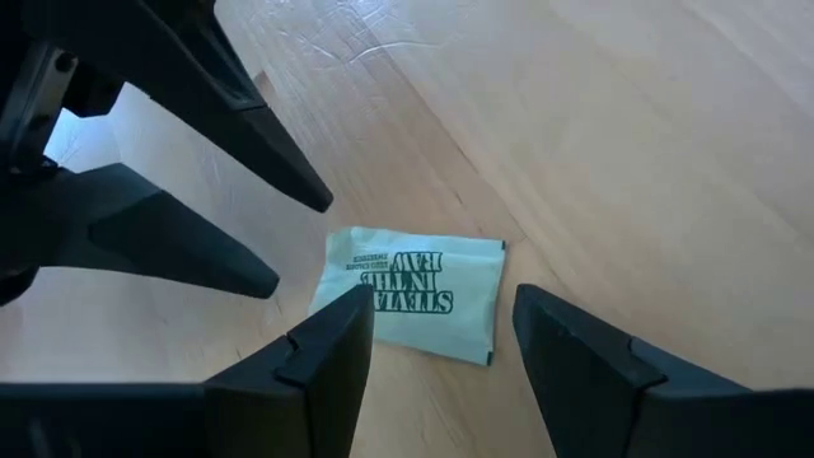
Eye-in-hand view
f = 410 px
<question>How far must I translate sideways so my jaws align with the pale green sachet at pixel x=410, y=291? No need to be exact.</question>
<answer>Left by 1 centimeter.</answer>
